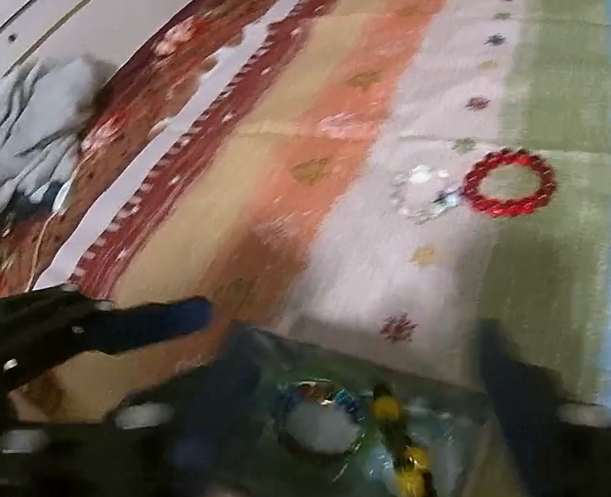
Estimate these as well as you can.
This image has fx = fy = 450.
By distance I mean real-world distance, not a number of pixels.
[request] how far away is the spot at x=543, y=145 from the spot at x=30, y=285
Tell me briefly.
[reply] My estimate is 56.0 cm.
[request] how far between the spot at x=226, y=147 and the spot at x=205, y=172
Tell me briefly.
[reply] They're about 4.0 cm apart.
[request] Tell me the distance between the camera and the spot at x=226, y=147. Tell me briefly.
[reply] The depth is 49.2 cm.
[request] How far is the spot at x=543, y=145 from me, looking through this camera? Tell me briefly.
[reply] 32.6 cm, roughly.
